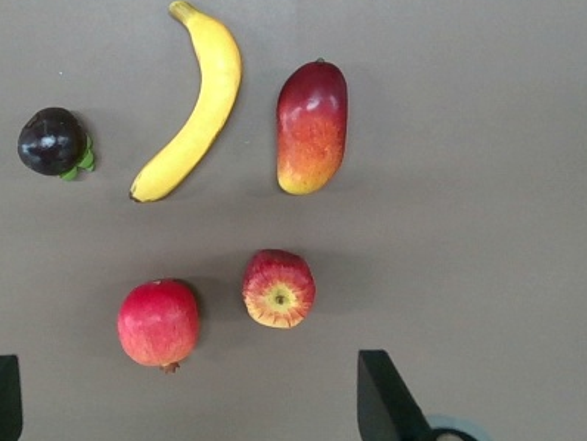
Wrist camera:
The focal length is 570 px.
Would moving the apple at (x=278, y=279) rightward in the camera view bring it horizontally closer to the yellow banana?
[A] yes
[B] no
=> B
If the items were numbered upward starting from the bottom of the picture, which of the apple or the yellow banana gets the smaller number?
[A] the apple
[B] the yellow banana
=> A
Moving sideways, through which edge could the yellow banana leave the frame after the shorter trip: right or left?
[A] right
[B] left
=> B
